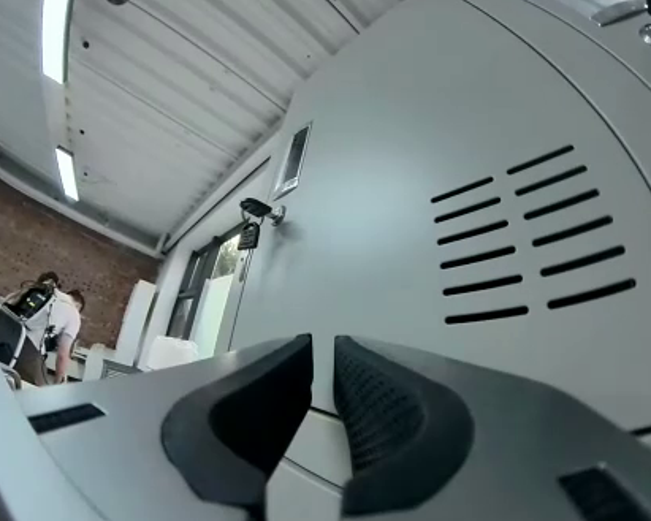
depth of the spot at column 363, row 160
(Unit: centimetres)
15.5 cm
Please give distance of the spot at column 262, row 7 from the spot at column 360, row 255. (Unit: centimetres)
154.0 cm
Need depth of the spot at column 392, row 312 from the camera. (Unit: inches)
4.7 in
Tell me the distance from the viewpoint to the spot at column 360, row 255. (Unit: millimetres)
135 mm
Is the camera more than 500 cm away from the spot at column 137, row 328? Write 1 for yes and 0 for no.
0
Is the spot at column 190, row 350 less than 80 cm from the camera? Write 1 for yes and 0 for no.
0
